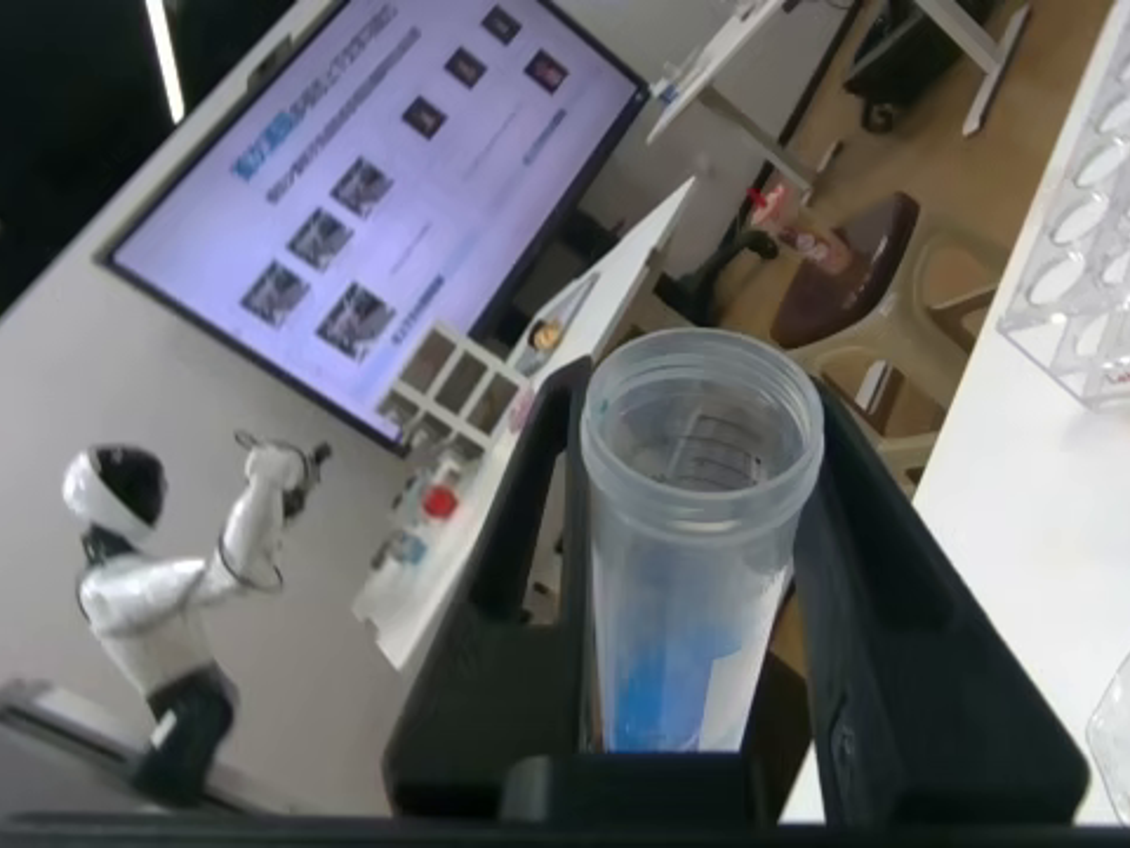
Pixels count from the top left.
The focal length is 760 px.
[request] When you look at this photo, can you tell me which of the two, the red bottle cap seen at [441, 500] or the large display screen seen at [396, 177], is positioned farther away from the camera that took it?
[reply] The large display screen.
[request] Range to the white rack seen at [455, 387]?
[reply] Roughly 185.6 centimeters.
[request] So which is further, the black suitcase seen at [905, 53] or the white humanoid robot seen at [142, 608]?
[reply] The black suitcase.
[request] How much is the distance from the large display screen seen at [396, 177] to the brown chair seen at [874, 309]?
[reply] Roughly 214.8 centimeters.
